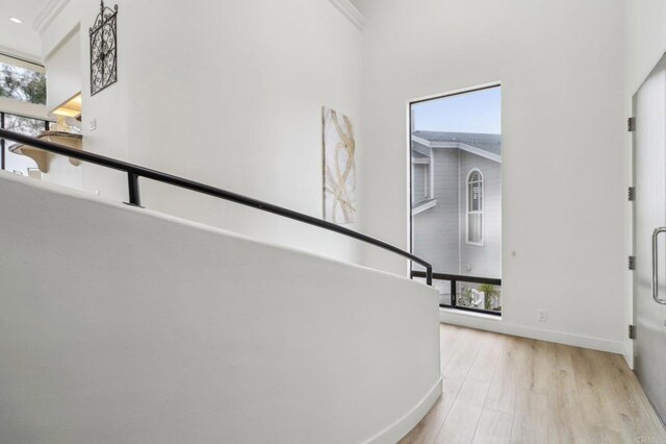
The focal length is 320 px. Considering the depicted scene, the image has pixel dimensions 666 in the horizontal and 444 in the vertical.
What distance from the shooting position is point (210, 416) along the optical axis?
109 cm

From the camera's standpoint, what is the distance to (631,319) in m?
2.88

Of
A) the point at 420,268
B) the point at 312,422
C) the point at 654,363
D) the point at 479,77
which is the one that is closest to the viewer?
the point at 312,422

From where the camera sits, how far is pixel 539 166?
352 cm

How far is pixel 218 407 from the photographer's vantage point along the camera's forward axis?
3.64 ft

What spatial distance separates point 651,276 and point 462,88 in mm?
2719

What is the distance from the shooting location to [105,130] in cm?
262

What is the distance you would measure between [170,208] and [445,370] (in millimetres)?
2634

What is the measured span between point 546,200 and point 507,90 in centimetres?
133

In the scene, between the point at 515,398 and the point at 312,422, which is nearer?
the point at 312,422

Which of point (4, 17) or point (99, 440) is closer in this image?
point (99, 440)

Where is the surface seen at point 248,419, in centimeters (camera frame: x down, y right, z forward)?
(73, -31, 120)

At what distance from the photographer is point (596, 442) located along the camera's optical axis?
6.24 feet

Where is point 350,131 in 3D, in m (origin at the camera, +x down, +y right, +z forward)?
(-1.24, 0.24, 4.45)

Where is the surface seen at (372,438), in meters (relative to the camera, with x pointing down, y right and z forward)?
(1.14, 0.21, 1.71)

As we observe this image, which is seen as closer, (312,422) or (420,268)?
(312,422)

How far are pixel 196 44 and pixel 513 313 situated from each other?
13.5ft

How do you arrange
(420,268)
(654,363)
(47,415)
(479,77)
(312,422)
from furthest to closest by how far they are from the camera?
(420,268), (479,77), (654,363), (312,422), (47,415)

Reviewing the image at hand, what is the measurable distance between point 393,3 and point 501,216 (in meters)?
3.20

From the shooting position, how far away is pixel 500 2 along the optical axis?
372 cm

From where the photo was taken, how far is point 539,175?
352 cm

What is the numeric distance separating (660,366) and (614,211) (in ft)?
5.31

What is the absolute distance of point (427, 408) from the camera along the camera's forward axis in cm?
221
